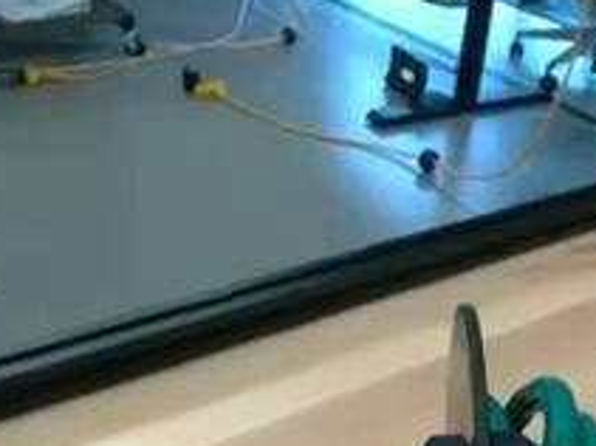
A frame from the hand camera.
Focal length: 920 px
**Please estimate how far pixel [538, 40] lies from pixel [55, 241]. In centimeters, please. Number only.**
234.9

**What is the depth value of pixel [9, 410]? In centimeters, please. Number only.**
36.7

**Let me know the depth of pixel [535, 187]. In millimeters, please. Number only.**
2759

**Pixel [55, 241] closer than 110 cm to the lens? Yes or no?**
No.

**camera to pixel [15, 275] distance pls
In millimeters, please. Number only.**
2057

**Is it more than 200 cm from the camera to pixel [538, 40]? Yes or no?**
Yes.

